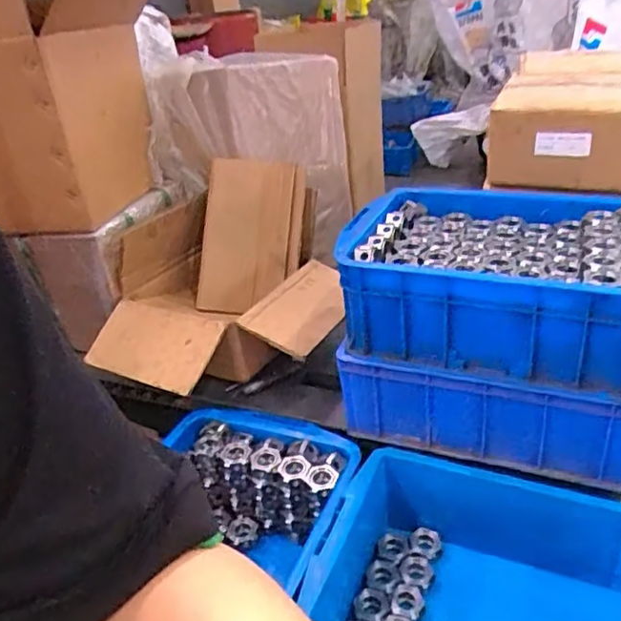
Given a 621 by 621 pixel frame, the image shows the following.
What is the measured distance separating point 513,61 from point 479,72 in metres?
0.14

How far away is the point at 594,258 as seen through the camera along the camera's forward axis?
2.340 feet

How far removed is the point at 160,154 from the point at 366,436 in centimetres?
77.5

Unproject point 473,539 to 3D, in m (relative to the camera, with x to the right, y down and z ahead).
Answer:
(0.243, 0.340, 0.883)

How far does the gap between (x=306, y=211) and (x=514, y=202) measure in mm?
404

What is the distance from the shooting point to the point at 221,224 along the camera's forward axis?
4.038 ft

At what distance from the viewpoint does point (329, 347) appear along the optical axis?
3.379 ft

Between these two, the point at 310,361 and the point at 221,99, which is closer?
the point at 310,361

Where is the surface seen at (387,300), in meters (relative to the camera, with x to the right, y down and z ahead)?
(0.099, -0.012, 0.761)

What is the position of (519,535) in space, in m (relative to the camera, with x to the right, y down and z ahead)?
(0.295, 0.317, 0.837)

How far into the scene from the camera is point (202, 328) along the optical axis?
1002mm

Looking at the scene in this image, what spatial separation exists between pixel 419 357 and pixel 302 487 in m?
0.26

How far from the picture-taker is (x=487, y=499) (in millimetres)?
821

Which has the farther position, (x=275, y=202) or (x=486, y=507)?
(x=275, y=202)

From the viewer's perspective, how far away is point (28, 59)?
0.91 meters

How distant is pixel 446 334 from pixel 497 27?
2.02m

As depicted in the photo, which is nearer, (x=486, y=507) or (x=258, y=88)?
(x=486, y=507)

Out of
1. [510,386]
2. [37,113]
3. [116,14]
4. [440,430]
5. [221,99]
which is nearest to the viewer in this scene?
[510,386]

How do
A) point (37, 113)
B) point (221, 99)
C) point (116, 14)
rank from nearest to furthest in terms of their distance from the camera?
point (37, 113)
point (116, 14)
point (221, 99)

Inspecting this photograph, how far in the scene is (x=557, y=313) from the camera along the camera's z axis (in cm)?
67.1

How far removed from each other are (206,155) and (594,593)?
41.26 inches

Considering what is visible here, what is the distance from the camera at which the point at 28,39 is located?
0.90m

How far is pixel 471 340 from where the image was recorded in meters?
0.74
